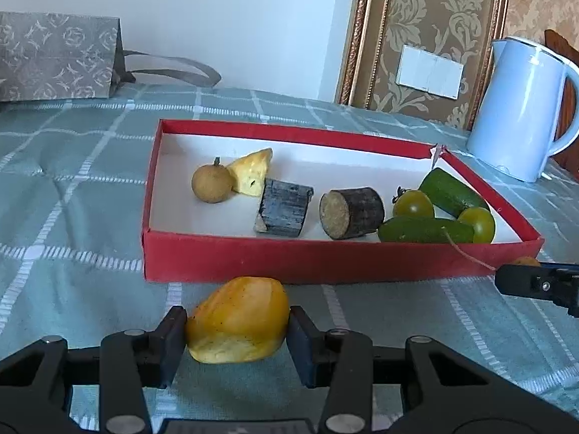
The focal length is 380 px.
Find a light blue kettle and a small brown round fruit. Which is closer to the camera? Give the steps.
Light blue kettle: pixel (511, 136), depth ≈ 48.4 cm
Small brown round fruit: pixel (210, 184), depth ≈ 26.4 cm
Compare the depths: 26.4 < 48.4
Closer: small brown round fruit
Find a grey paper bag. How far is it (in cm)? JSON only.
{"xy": [38, 55], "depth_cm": 43.0}
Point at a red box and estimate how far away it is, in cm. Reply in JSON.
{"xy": [174, 254], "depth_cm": 19.1}
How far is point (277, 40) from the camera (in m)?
0.741
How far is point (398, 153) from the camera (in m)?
0.389
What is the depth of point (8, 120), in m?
0.400
